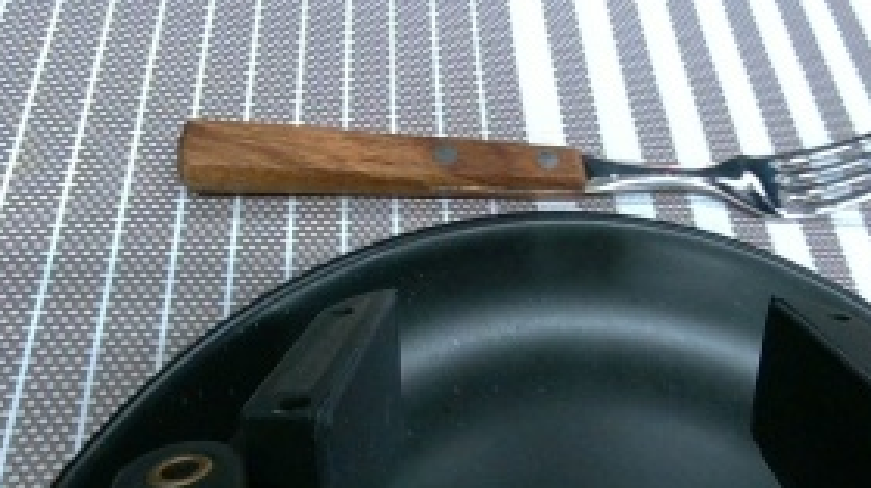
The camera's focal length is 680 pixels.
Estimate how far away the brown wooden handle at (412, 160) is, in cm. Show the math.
True size ≈ 9.8 cm
Opposite edges: (181, 156), (579, 163)
Apparent size = √((579 - 181)² + (163 - 156)²) = 398 px
Distance from the camera = focal length · true size / apparent size = 680 · 9.8 / 398 = 16.7 cm
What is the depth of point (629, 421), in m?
0.150
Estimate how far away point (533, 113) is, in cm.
19.9
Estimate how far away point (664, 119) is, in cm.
20.8
